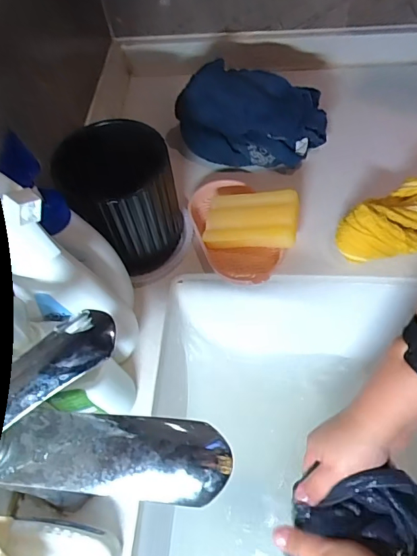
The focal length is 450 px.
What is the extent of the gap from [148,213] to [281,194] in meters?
0.157

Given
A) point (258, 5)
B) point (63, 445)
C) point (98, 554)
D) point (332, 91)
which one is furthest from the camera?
point (332, 91)

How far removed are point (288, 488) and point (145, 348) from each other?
21.3cm

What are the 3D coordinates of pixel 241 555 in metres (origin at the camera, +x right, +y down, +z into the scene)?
(0.033, 0.273, 0.438)

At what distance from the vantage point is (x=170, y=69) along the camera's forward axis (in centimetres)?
69.7

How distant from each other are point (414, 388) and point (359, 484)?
97 mm

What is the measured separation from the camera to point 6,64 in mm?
687

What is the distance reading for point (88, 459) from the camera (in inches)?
10.27

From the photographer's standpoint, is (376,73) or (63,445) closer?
(63,445)

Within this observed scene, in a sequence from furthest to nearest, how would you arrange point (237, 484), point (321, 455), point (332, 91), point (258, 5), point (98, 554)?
1. point (332, 91)
2. point (258, 5)
3. point (237, 484)
4. point (321, 455)
5. point (98, 554)

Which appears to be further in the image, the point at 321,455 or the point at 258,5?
the point at 258,5

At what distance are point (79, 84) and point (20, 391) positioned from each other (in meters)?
0.612

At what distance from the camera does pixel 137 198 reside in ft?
1.367

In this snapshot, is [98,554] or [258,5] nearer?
[98,554]

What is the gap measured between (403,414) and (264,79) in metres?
0.404

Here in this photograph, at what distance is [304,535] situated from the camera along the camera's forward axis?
388mm

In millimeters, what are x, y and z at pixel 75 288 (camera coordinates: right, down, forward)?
(-104, 8, 351)

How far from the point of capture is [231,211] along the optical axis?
0.522 meters

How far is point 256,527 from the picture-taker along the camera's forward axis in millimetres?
451

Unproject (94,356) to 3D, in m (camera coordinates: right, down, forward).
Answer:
(-0.066, 0.045, 0.257)

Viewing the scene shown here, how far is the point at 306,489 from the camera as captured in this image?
412 millimetres

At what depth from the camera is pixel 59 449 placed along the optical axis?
0.268 meters

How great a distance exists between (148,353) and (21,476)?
21.1 cm
